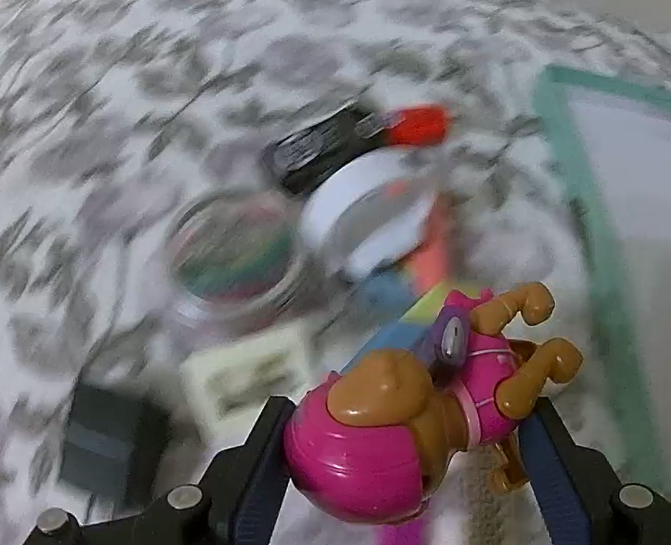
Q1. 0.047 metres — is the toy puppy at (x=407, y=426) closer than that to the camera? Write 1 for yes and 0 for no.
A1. 0

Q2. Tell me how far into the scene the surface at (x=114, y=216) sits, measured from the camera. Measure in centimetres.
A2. 25.1 centimetres

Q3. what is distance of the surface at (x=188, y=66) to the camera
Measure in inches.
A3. 12.4 inches

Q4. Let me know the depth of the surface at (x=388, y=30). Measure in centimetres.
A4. 34.2 centimetres

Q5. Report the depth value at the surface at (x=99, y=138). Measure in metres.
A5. 0.281 metres

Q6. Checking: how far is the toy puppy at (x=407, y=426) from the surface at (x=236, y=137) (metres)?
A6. 0.235 metres

